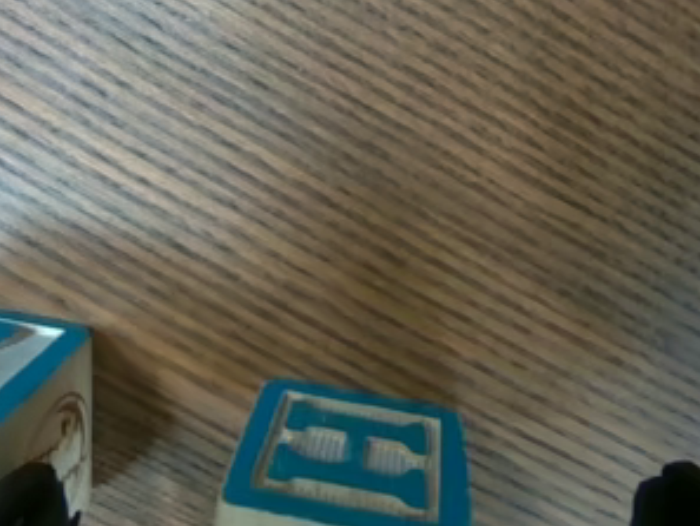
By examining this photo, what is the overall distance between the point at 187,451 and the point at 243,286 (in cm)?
3.0

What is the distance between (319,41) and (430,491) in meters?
0.06

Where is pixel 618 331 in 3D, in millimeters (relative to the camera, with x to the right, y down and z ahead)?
(38, 10, 107)

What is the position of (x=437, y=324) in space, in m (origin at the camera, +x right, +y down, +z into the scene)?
(0.013, 0.009, 0.110)

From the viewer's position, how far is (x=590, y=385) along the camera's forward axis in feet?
0.36

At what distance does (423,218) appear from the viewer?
0.10 meters

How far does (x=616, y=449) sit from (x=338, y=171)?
58 millimetres

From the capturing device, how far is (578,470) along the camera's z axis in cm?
11.5

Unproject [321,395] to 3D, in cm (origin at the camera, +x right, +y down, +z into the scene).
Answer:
(-0.4, 1.9, 11.3)

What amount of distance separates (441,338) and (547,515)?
0.111 feet

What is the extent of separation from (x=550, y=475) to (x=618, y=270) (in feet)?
0.11

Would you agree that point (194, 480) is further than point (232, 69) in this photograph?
Yes

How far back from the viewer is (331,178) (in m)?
0.10

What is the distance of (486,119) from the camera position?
99 mm

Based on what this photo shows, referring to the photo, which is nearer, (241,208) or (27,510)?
(27,510)

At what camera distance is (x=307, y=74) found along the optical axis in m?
0.10

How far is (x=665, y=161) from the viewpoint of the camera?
3.86 inches

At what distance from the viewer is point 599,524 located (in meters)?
0.12

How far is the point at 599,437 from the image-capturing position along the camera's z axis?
0.369ft

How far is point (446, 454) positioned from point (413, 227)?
0.101ft
